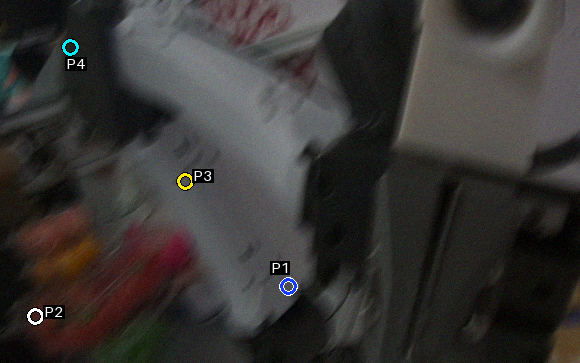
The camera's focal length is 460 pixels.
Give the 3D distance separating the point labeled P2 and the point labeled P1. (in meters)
0.499
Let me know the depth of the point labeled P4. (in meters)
0.410
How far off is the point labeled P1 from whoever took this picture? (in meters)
0.473
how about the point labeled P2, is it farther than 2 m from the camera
no
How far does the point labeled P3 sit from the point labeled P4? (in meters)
0.121
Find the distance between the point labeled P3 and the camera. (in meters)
0.435
